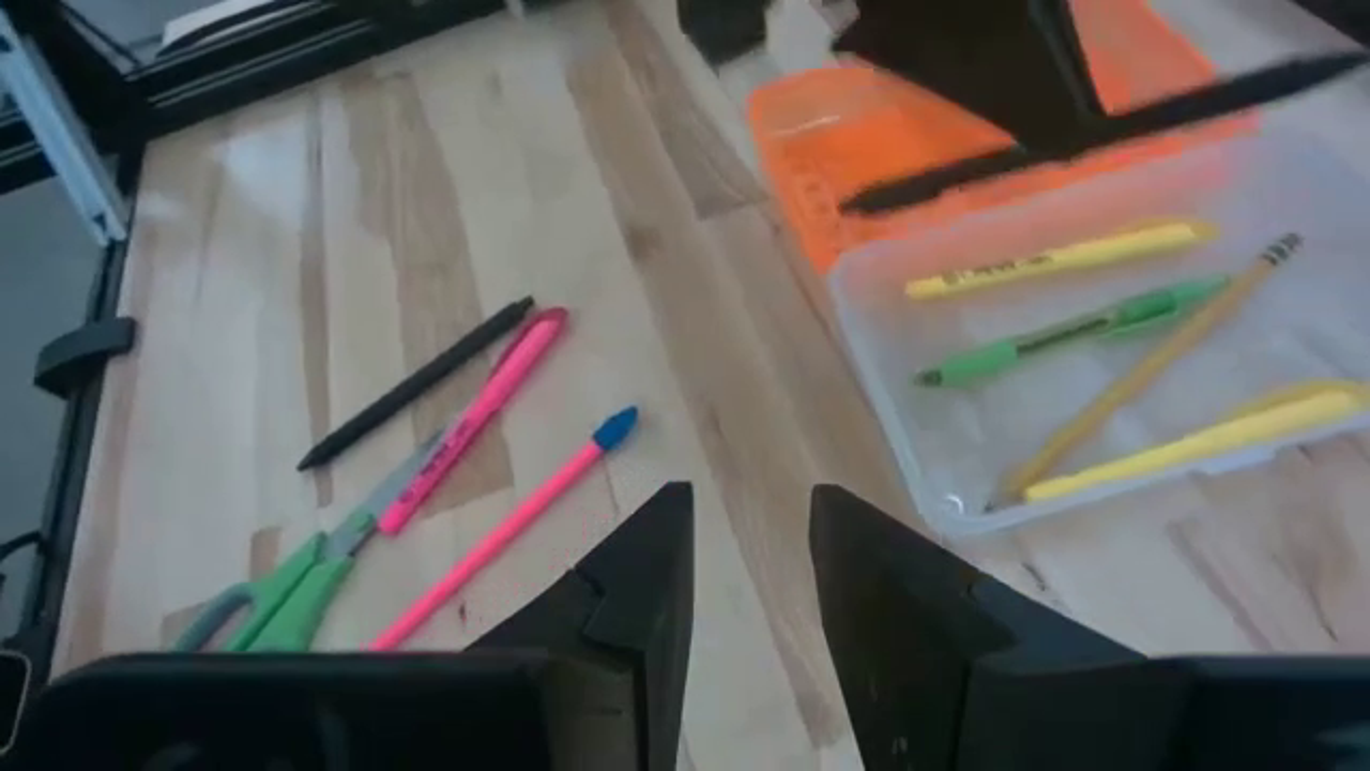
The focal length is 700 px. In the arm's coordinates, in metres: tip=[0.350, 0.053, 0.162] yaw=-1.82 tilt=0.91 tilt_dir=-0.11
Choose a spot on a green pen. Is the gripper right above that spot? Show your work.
Green pen: at (1152, 309)
Where the gripper would land: (800, 683)
Offset right in the picture ≈ 0.164 m
Offset up in the picture ≈ 0.144 m
Picture right, in the arm's axes = (cos(yaw), sin(yaw)) = (cos(-1.82), sin(-1.82)) = (-0.247, -0.969)
Picture up, in the arm's axes = (-sin(yaw), cos(yaw)) = (0.969, -0.247)
Move = offset right × picture right + offset up × picture up = 0.164 × (-0.247, -0.969) + 0.144 × (0.969, -0.247) = (0.099, -0.194) m
Target = tip + move = (0.350, 0.053) + (0.099, -0.194) = (0.449, -0.141) m
Length of the move = √(0.099² + (-0.194)²) = 0.218 m
Lined up (within 0.02 m)? 0.218 ≥ 0.02, so no
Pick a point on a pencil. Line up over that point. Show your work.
Pencil: at (1234, 296)
Where the gripper would land: (800, 683)
Offset right in the picture ≈ 0.200 m
Offset up in the picture ≈ 0.150 m
Picture right, in the arm's axes = (cos(yaw), sin(yaw)) = (cos(-1.82), sin(-1.82)) = (-0.247, -0.969)
Picture up, in the arm's axes = (-sin(yaw), cos(yaw)) = (0.969, -0.247)
Move = offset right × picture right + offset up × picture up = 0.200 × (-0.247, -0.969) + 0.150 × (0.969, -0.247) = (0.096, -0.231) m
Target = tip + move = (0.350, 0.053) + (0.096, -0.231) = (0.446, -0.178) m
Length of the move = √(0.096² + (-0.231)²) = 0.250 m
Lined up before the move (within 0.02 m)? 0.250 ≥ 0.02, so no
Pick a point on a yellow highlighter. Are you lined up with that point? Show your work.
Yellow highlighter: at (1167, 236)
Where the gripper would land: (800, 683)
Offset right in the picture ≈ 0.181 m
Offset up in the picture ≈ 0.181 m
Picture right, in the arm's axes = (cos(yaw), sin(yaw)) = (cos(-1.82), sin(-1.82)) = (-0.247, -0.969)
Picture up, in the arm's axes = (-sin(yaw), cos(yaw)) = (0.969, -0.247)
Move = offset right × picture right + offset up × picture up = 0.181 × (-0.247, -0.969) + 0.181 × (0.969, -0.247) = (0.131, -0.220) m
Target = tip + move = (0.350, 0.053) + (0.131, -0.220) = (0.481, -0.167) m
Length of the move = √(0.131² + (-0.220)²) = 0.256 m
Lined up (within 0.02 m)? 0.256 ≥ 0.02, so no
